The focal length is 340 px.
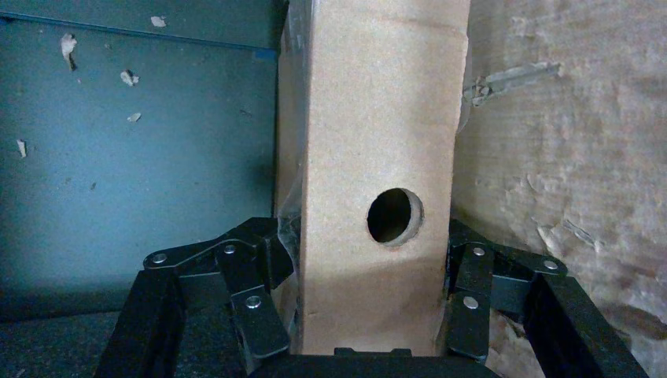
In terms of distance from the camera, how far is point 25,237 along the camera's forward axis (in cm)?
20.6

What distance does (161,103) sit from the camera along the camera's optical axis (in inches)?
8.31

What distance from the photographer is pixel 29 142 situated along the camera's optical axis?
19.6 cm

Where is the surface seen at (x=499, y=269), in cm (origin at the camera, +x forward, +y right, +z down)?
(11.2, 5.4, 2.5)

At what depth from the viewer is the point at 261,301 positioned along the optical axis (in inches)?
3.50

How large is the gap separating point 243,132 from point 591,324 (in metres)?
0.205

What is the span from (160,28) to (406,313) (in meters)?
0.206

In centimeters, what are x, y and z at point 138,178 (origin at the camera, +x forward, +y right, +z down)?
(21.7, -12.6, -0.9)

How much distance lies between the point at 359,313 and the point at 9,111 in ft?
0.729

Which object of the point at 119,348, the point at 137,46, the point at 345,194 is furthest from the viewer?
the point at 137,46

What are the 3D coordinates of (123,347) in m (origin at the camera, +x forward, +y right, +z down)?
(0.075, -0.047, 0.034)

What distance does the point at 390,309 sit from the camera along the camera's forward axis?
4.56 inches

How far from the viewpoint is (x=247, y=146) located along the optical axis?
0.232 meters

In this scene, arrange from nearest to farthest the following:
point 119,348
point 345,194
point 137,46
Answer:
point 119,348 < point 345,194 < point 137,46

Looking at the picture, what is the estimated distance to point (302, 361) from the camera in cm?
7.0

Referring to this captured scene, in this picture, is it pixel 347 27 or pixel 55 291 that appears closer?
pixel 347 27

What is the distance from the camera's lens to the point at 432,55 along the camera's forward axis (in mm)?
109

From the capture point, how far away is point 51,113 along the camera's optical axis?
19.6 cm

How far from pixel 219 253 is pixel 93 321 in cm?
17.0

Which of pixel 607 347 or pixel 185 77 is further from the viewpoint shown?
pixel 185 77

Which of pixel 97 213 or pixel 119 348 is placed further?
pixel 97 213

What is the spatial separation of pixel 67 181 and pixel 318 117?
188 millimetres

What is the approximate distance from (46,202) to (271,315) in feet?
0.659
